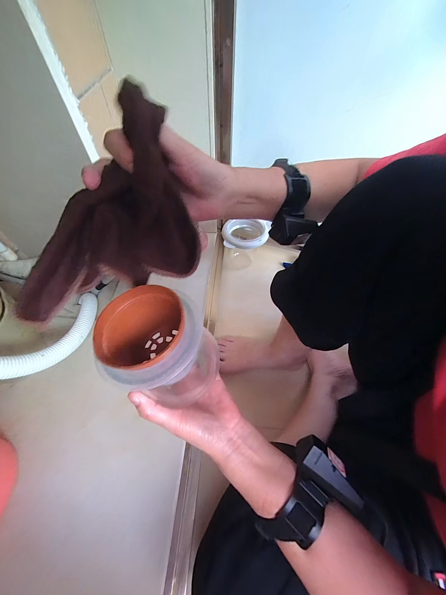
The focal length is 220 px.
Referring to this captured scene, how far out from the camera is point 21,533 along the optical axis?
35.3 cm

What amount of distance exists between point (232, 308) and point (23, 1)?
0.590m

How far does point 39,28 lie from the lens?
26.8 cm

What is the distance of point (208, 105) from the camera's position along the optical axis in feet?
1.519

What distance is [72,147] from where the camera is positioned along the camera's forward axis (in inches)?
14.82

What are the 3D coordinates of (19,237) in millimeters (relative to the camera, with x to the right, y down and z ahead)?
(-511, -150, 566)

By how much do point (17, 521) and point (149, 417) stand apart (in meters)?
0.362

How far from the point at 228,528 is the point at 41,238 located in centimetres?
71.8

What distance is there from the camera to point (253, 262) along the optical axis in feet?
2.350

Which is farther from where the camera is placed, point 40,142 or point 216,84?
point 216,84

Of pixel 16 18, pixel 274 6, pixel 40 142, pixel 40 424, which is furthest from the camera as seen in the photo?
pixel 40 424

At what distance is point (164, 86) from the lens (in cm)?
50.7

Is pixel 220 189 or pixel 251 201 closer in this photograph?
pixel 220 189

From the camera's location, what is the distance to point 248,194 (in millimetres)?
269

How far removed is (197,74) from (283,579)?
0.780 metres

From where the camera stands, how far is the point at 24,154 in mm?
408

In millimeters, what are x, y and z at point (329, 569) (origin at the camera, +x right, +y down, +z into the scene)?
(96, 246, 204)

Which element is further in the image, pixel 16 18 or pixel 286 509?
pixel 16 18

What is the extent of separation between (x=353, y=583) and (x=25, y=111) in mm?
696

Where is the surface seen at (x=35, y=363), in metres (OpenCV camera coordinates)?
(-0.313, 0.110, 0.375)

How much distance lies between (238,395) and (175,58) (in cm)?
71.4

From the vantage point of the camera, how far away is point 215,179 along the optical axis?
23.3cm

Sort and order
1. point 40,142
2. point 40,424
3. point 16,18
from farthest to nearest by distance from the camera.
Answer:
1. point 40,424
2. point 40,142
3. point 16,18
